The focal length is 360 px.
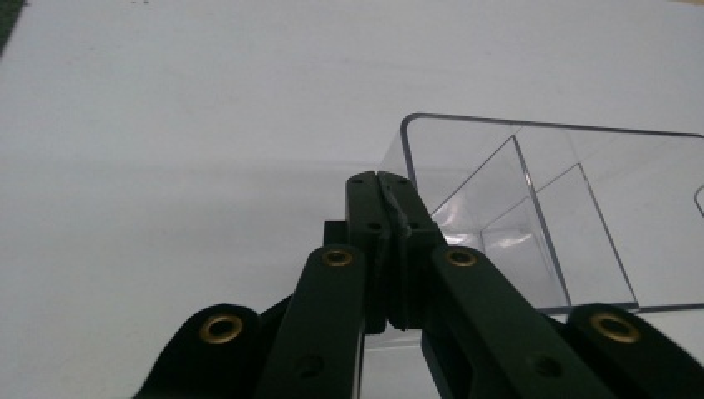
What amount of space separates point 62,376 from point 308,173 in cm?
14.2

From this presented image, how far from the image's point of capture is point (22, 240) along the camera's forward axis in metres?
0.16

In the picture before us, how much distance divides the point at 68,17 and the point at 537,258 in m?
0.33

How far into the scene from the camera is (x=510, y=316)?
0.194 feet

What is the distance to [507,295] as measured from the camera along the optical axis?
6.4cm

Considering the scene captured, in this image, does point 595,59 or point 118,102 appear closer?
point 118,102

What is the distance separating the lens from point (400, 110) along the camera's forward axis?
243 millimetres

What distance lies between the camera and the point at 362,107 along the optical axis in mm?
238

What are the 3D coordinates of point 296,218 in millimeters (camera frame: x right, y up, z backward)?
(-29, -11, -196)

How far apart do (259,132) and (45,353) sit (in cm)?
14.2

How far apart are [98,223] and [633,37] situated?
462mm

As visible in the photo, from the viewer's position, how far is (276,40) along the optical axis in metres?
0.25

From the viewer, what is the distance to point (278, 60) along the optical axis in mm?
239

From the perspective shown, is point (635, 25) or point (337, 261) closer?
point (337, 261)

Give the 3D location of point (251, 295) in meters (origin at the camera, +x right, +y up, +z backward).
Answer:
(-0.048, -0.047, -0.175)

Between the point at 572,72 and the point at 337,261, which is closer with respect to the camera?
the point at 337,261

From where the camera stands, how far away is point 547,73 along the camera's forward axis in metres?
0.29
